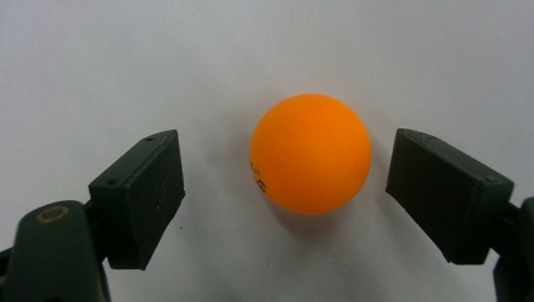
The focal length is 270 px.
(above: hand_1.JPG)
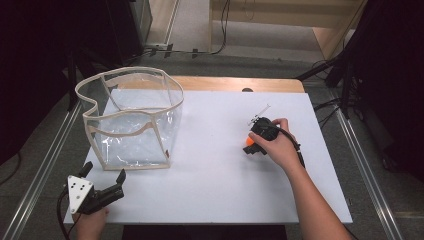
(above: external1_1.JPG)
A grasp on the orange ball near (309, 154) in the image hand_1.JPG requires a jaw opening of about 0.039 m.
